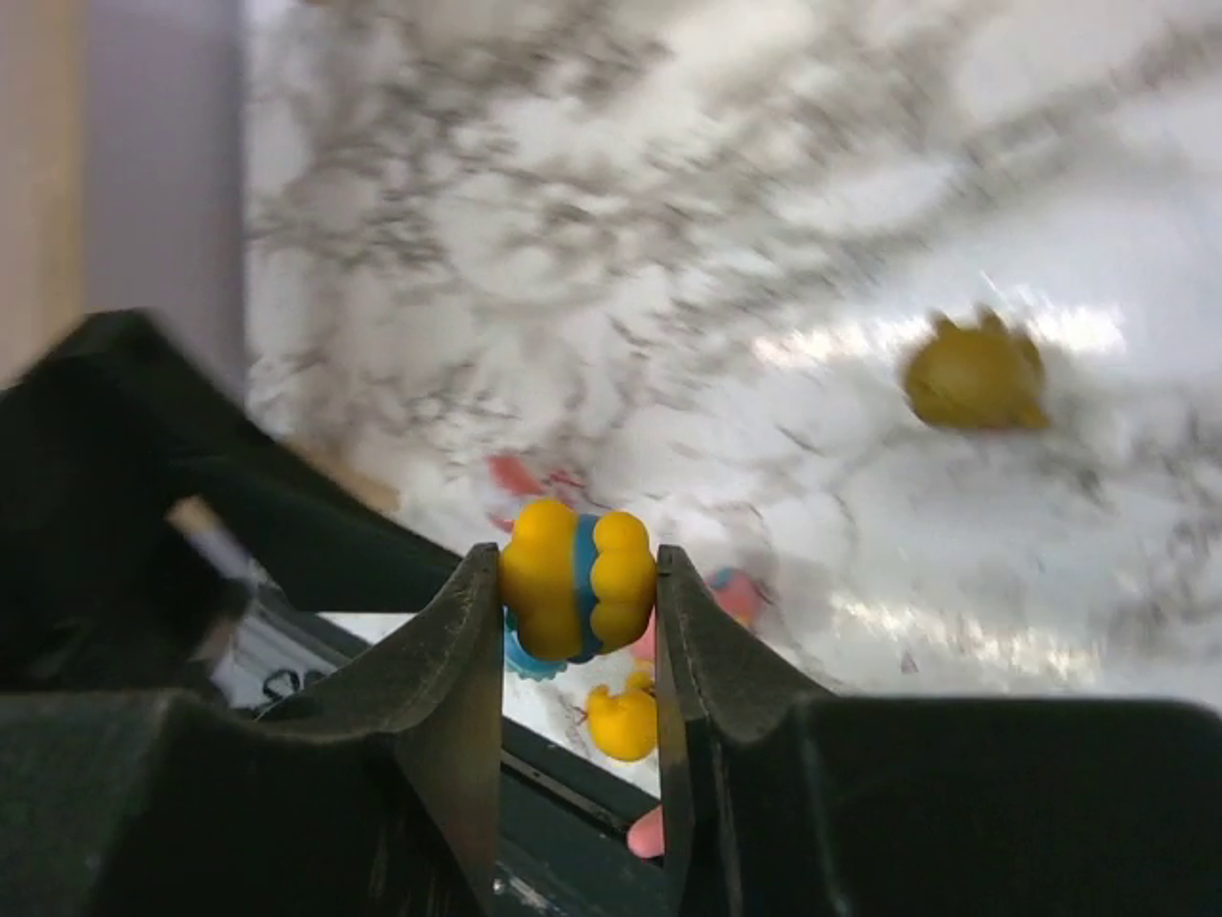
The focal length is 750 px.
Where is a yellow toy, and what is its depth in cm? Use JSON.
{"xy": [978, 377], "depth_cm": 22.5}
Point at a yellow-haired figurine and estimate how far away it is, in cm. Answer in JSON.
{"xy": [579, 574], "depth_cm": 13.1}
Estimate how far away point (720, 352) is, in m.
0.350
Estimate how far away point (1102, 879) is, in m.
0.029
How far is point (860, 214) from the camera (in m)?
0.299
